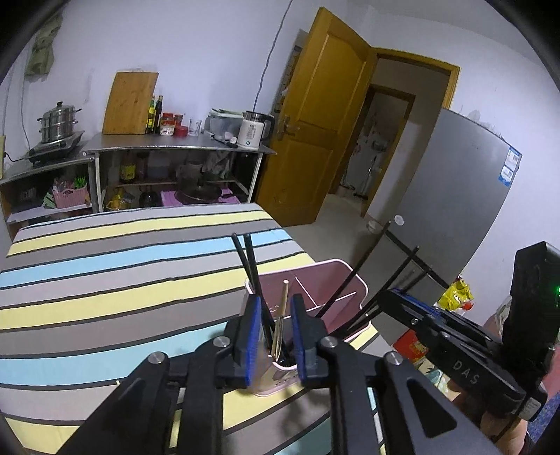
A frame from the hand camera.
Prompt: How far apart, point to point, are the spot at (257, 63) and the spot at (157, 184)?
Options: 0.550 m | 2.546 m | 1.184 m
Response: 1.184 m

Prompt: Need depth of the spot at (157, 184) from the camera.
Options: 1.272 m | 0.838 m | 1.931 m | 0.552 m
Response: 1.272 m

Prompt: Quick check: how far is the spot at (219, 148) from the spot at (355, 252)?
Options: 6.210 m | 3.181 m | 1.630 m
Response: 1.630 m

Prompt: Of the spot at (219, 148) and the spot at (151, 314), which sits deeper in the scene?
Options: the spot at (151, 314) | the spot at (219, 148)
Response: the spot at (219, 148)

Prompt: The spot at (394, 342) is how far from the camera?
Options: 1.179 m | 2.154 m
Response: 1.179 m

